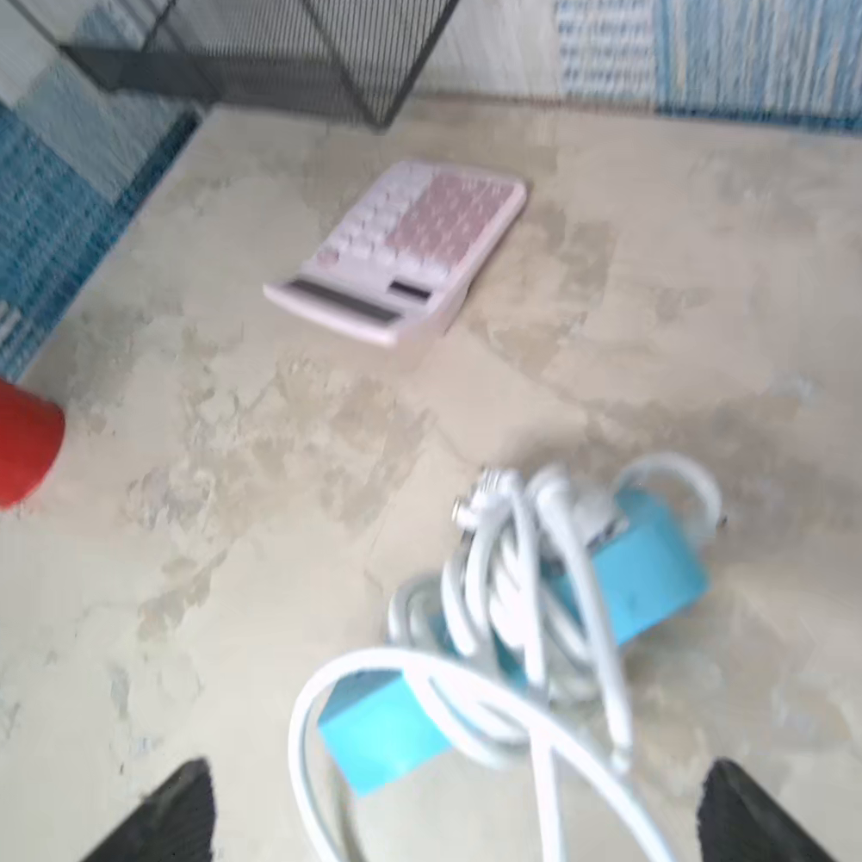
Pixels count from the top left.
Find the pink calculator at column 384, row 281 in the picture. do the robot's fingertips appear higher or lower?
The robot's fingertips are lower in the picture.
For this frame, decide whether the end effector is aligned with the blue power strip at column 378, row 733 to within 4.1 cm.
no
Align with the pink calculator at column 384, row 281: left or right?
I'm going with left.
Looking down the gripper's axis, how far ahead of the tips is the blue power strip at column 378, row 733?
9.4 cm forward.
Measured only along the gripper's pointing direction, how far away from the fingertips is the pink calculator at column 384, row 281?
Around 30.9 cm to go.
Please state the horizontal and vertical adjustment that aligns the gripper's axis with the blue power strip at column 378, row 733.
Go 3.2 cm left and 9.6 cm down.
